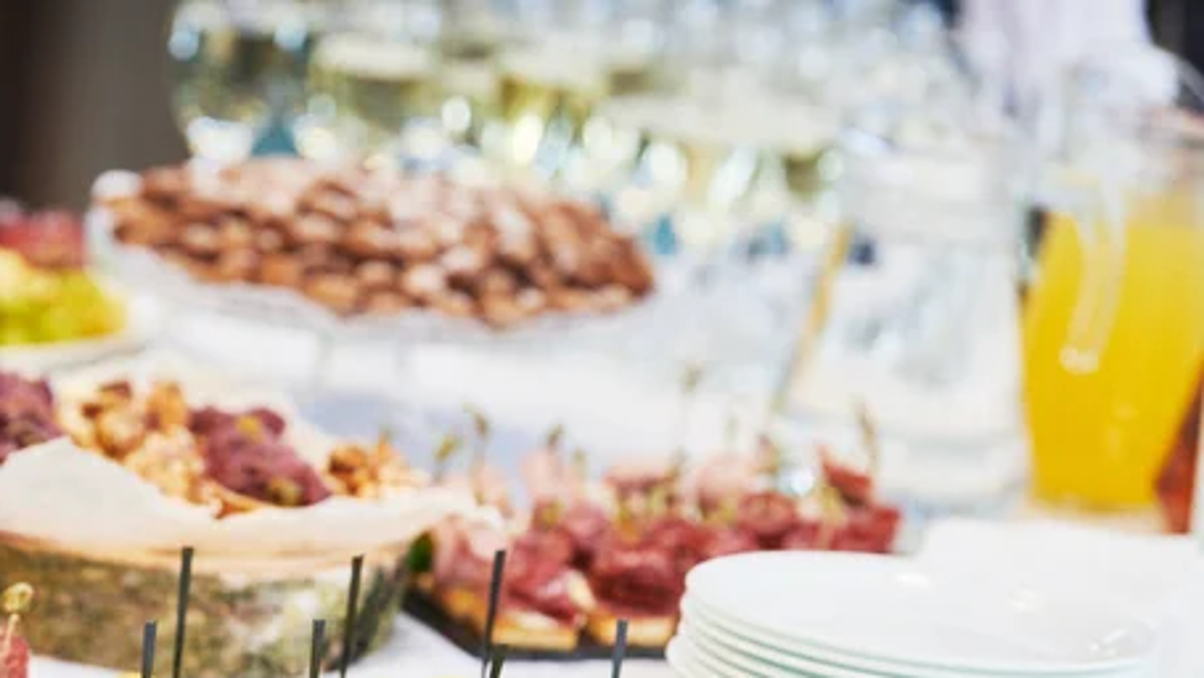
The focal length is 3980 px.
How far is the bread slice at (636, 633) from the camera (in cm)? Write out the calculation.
Endpoints: (587, 628), (674, 633)
Physical size ≈ 4.3 cm
Apparent size = sqrt((674 - 587)^2 + (633 - 628)^2) = 87 px
Distance from the camera = focal length * physical size / apparent size = 3980 * 4.3 / 87 = 196.7 cm
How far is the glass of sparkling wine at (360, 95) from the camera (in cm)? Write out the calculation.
Endpoints: (306, 96), (440, 96)
Physical size ≈ 9.4 cm
Apparent size = 440 - 306 = 134 px
Distance from the camera = focal length * physical size / apparent size = 3980 * 9.4 / 134 = 279.2 cm
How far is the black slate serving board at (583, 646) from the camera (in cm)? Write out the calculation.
Endpoints: (403, 599), (662, 659)
Physical size ≈ 13.2 cm
Apparent size = sqrt((662 - 403)^2 + (659 - 599)^2) = 266 px
Distance from the camera = focal length * physical size / apparent size = 3980 * 13.2 / 266 = 197.5 cm
